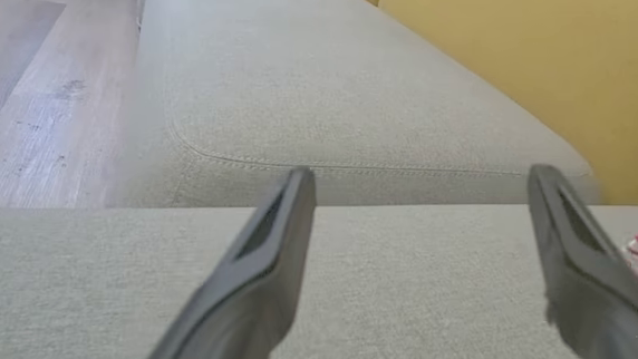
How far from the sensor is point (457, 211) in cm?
44.4

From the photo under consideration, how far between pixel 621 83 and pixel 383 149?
0.39 m

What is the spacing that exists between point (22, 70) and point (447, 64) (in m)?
1.11

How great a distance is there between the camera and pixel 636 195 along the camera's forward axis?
685 millimetres

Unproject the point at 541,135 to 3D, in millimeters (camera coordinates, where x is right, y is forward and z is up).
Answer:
(299, 699, 59)

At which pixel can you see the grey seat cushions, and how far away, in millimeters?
(305, 81), 658 millimeters

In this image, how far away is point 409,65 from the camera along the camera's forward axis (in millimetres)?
817

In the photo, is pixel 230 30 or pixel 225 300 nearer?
pixel 225 300

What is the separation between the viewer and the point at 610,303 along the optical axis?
0.228 ft

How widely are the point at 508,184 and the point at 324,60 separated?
29.9 cm

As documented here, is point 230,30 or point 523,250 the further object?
point 230,30

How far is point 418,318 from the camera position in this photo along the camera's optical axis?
282mm

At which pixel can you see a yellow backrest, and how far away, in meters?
(629, 38), 0.691 meters

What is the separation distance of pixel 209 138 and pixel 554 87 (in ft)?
1.87

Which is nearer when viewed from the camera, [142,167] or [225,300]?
[225,300]

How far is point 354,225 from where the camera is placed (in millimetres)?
378

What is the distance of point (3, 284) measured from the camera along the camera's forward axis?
0.28 metres

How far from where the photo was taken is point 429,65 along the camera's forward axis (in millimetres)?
850

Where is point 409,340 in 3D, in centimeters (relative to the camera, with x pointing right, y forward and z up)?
(4.4, 26.7, -7.8)
